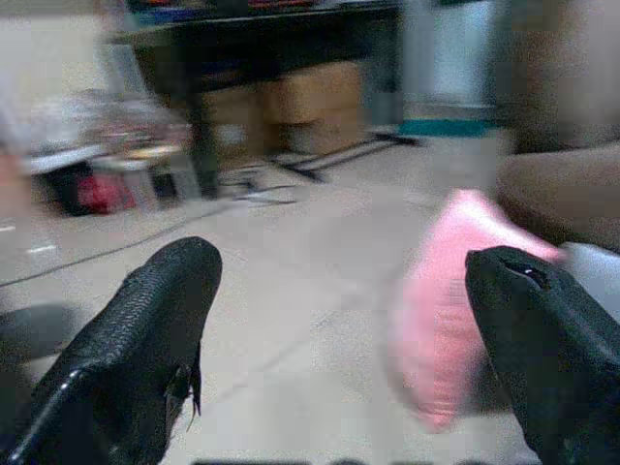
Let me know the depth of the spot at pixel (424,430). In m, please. Looks like 0.69m.
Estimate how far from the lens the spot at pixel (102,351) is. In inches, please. 2in.
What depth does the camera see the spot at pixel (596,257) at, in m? Roughly 0.48m.
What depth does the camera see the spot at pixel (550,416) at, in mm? It's roughly 69mm from the lens.
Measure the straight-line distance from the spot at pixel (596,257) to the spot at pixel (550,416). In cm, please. Looks like 51cm.
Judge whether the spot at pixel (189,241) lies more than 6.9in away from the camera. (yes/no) No.
